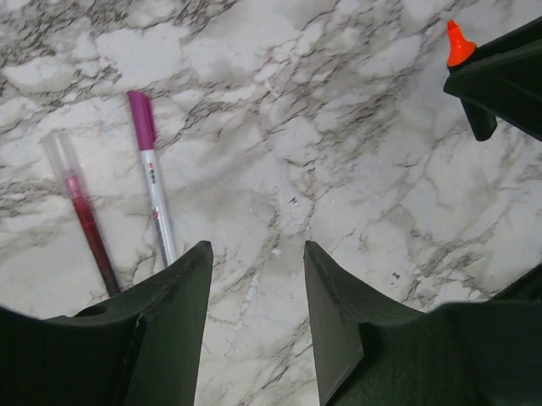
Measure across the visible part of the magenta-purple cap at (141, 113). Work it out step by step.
True span ≈ 4.0 cm
Edges: (137, 91), (149, 148)
Span in pixels = √((149 - 137)² + (148 - 91)²) = 58 px
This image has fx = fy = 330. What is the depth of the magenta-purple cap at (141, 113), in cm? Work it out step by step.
Depth = focal length × true span / span in pixels = 330 × 4.0 / 58 = 22.8 cm
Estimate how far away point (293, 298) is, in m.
0.299
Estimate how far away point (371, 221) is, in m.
0.317
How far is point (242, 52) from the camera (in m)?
0.261
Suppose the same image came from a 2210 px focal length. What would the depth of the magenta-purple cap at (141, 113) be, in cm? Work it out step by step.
Depth = focal length × true span / span in pixels = 2210 × 4.0 / 58 = 152.4 cm
